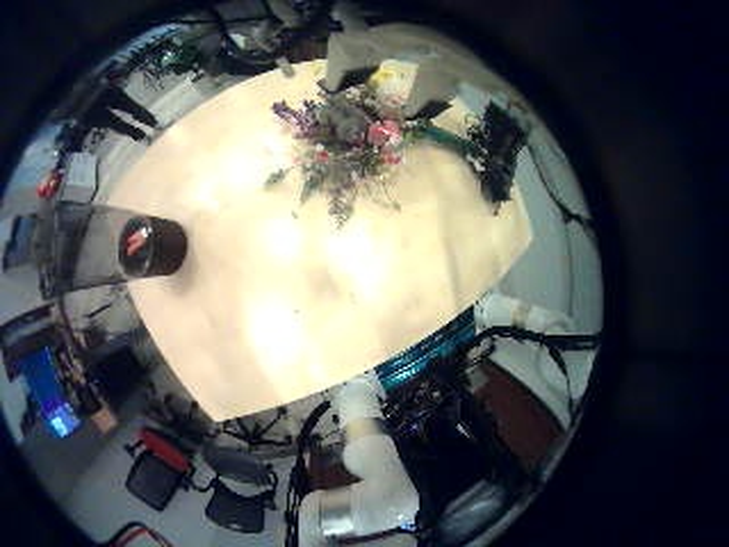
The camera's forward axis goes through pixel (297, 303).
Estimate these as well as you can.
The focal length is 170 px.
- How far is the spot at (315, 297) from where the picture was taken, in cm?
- ~30.4 cm
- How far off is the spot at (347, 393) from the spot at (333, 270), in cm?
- ~27.3 cm
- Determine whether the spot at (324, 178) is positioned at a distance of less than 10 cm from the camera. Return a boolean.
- False
